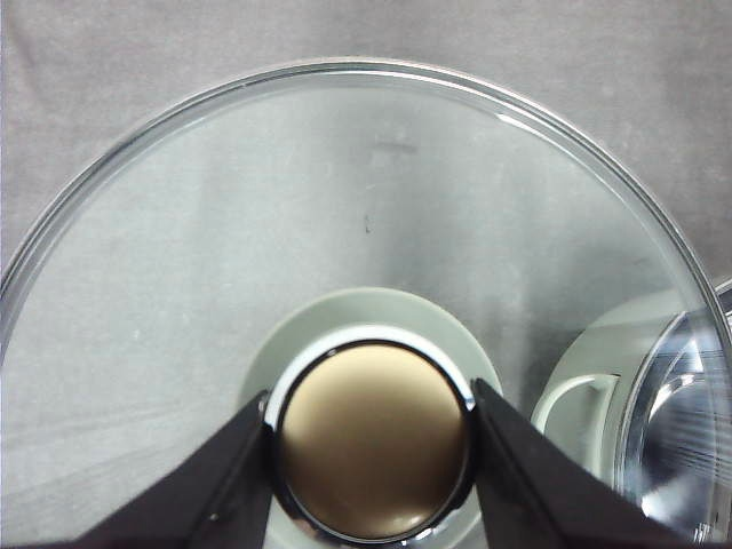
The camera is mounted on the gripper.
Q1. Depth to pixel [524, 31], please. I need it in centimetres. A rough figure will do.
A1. Looking through the camera, pixel [524, 31] is about 47 centimetres away.

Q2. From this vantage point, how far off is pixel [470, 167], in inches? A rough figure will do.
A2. From the lens, pixel [470, 167] is about 17 inches away.

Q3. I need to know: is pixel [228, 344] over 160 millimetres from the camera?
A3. yes

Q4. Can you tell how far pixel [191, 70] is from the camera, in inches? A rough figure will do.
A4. Pixel [191, 70] has a depth from the camera of 18 inches.

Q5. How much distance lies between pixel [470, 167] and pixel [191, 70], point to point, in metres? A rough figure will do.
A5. Measured point to point, pixel [470, 167] and pixel [191, 70] are 0.25 metres apart.

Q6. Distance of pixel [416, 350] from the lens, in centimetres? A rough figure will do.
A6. In camera coordinates, pixel [416, 350] has a depth of 10 centimetres.

